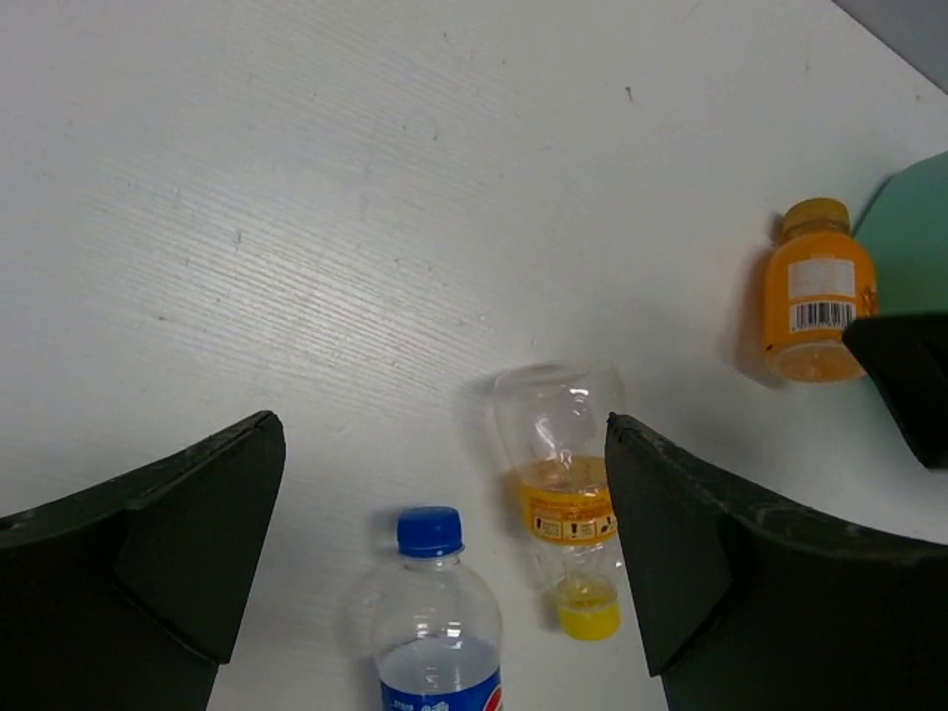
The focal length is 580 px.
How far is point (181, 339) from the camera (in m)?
0.27
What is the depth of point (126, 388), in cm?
25.8
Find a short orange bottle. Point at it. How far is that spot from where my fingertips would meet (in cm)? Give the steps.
Where the fingertips would meet: at (441, 426), depth ~ 14.9 cm
Short orange bottle: at (810, 298), depth ~ 34.7 cm
Forward = object depth - fingertip depth = 34.7 - 14.9 = 19.8 cm
Right of the fingertips ~ 21.5 cm
Down from the fingertips ~ -5.4 cm
Distance = sqrt(forward**2 + right**2 + down**2) = sqrt(19.8**2 + 21.5**2 + (-5.4)**2) = 29.7 cm
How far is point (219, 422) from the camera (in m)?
0.27
